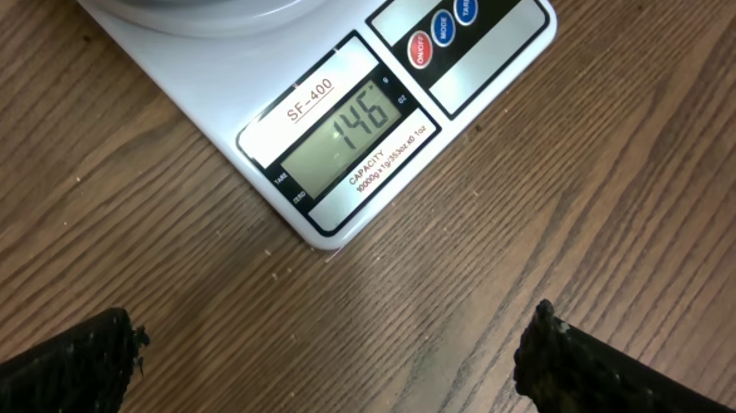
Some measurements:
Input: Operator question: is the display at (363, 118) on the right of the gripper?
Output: yes
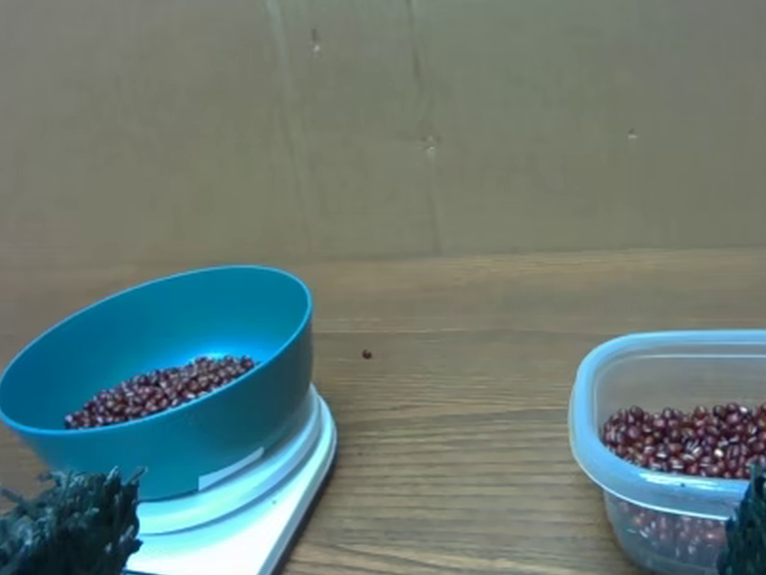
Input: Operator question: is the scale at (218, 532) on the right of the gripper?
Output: no
